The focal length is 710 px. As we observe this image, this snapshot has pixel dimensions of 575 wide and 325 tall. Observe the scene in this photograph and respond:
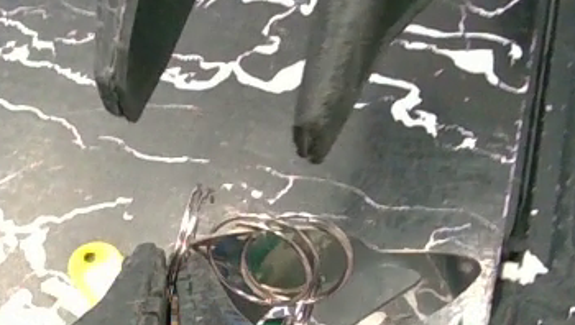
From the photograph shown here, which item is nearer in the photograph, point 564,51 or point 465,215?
point 465,215

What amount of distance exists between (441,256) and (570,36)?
0.135 meters

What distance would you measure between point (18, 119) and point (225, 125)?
0.332 feet

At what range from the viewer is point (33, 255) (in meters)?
0.299

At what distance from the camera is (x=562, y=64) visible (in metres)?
0.355

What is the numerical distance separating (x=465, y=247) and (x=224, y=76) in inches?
5.32

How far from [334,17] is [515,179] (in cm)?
23.9

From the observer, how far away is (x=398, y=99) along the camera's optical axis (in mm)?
342

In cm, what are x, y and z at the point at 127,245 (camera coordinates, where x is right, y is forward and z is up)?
(-7.0, 30.3, -3.6)

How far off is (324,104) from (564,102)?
267 millimetres

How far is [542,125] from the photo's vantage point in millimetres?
338

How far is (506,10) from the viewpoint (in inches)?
14.47

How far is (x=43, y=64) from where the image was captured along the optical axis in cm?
34.8

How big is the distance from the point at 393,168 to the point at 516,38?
95mm

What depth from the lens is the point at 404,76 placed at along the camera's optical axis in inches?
13.70

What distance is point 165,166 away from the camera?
0.322m

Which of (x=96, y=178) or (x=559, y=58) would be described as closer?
(x=96, y=178)

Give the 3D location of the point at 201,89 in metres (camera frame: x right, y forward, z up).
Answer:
(-0.043, 0.343, 0.035)

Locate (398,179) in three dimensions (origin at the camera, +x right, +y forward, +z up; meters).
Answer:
(0.047, 0.322, -0.008)

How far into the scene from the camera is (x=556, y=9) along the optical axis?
0.369 metres
